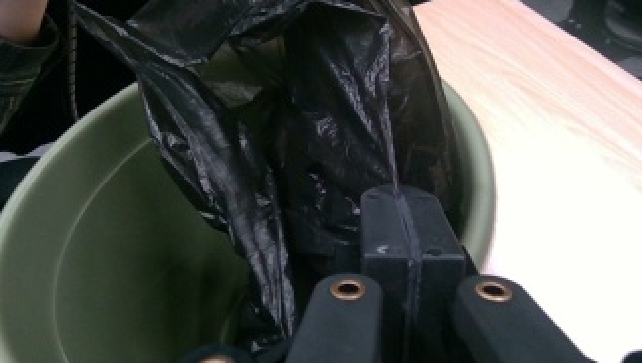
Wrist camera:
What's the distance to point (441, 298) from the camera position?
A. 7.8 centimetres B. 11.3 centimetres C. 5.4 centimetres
A
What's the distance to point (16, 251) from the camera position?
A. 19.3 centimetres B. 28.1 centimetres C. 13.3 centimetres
A
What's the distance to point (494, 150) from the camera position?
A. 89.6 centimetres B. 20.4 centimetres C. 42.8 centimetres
C
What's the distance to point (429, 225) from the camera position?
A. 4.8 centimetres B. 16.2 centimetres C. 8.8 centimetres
C
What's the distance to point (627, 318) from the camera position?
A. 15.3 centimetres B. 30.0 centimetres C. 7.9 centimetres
B
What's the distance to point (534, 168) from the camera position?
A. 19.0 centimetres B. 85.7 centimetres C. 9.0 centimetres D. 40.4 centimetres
D
